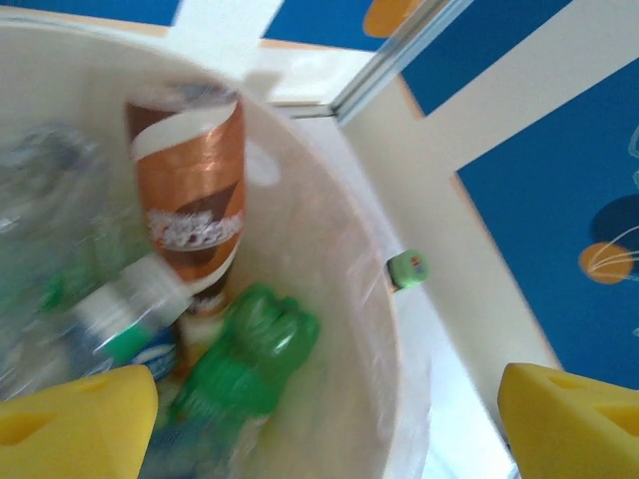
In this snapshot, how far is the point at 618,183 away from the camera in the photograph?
52.6cm

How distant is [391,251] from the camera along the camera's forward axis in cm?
70.8

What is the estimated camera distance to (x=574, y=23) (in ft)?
1.698

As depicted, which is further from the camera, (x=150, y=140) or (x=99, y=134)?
(x=99, y=134)

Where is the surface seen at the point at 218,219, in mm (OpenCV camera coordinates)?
(-54, -11, 208)

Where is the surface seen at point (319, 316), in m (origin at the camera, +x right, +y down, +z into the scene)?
(-0.001, 0.050, 0.251)

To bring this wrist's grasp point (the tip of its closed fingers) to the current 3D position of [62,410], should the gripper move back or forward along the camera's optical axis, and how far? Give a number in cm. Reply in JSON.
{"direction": "back", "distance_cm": 2.4}

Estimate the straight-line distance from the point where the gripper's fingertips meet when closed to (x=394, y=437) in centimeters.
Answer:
11.5

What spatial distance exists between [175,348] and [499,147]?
569 millimetres

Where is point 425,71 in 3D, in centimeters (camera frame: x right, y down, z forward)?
(18.3, -28.9, 67.4)

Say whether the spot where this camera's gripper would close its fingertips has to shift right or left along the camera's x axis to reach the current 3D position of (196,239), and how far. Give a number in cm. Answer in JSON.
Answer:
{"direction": "left", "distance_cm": 6.8}

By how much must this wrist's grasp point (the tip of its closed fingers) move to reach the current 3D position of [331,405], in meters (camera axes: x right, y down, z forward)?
(0.005, 0.063, 0.137)

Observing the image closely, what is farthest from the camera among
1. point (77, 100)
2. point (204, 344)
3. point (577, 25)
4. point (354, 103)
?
point (354, 103)

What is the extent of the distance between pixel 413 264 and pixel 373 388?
35.9cm

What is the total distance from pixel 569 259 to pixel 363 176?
1.213ft

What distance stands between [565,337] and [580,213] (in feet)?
0.667

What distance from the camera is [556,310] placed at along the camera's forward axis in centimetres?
62.0

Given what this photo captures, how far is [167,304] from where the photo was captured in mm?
223

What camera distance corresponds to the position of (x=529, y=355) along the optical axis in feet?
2.190

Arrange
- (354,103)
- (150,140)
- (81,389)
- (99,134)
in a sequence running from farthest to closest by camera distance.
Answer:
1. (354,103)
2. (99,134)
3. (150,140)
4. (81,389)

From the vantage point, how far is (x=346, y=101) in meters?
0.771

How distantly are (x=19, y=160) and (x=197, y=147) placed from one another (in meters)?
0.112

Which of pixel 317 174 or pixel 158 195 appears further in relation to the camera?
pixel 317 174

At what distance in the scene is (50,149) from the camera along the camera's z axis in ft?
0.721

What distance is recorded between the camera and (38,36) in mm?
167

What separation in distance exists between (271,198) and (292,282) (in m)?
0.058

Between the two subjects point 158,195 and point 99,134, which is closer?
point 158,195
